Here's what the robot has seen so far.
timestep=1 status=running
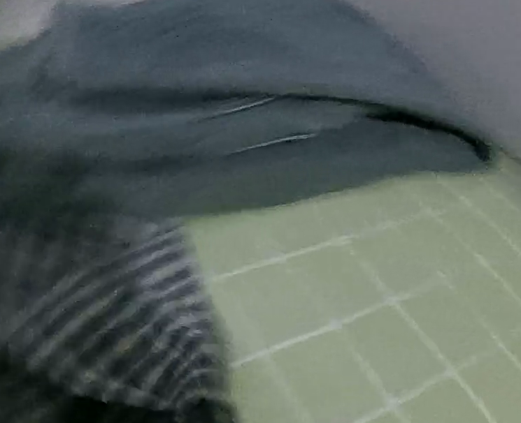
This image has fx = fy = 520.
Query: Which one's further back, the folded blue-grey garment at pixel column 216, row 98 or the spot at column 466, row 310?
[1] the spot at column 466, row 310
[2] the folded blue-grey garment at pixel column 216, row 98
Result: 2
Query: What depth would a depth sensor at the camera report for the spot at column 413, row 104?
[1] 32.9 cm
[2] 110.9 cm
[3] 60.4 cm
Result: 1
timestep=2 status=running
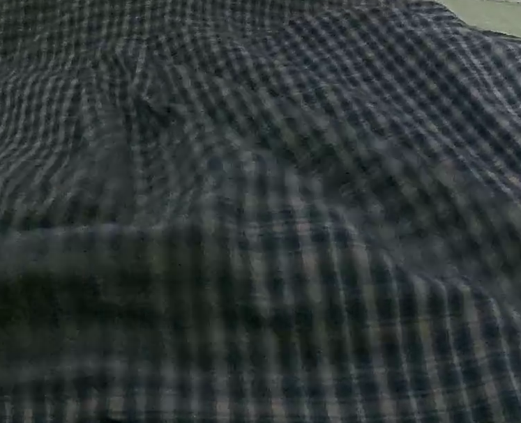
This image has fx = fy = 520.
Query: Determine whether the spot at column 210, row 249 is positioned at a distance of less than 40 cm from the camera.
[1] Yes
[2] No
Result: 1
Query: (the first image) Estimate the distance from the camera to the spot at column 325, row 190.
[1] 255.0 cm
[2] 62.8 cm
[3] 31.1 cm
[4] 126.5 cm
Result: 3
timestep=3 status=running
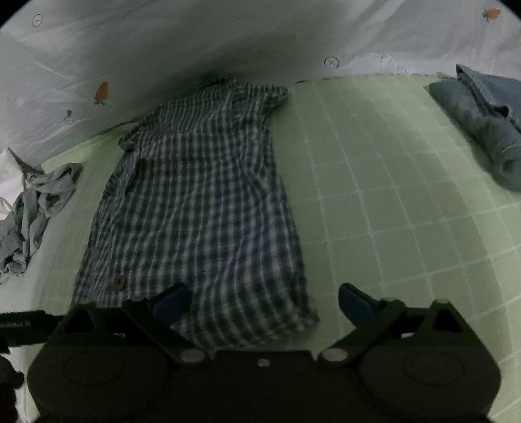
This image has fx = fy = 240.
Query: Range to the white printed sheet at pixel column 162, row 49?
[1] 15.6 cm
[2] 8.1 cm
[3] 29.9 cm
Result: 3
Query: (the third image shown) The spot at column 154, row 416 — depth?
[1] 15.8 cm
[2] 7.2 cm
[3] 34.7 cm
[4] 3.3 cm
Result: 4
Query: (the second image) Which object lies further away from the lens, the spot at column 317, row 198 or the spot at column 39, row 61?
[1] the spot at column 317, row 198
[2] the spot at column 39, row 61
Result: 2
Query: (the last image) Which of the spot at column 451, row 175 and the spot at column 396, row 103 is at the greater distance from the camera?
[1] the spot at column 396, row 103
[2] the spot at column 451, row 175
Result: 1
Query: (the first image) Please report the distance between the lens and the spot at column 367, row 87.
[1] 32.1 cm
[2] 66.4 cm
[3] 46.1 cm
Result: 1
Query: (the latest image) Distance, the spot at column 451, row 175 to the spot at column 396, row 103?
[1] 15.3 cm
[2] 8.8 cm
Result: 1
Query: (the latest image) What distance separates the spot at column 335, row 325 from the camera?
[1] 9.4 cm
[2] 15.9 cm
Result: 2
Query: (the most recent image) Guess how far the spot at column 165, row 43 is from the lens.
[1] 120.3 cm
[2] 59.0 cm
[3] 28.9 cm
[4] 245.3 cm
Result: 3
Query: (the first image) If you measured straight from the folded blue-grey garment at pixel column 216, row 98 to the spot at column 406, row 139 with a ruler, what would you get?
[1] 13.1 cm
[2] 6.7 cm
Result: 1
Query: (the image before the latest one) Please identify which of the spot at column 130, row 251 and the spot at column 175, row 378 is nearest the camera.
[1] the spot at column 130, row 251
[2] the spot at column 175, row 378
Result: 2
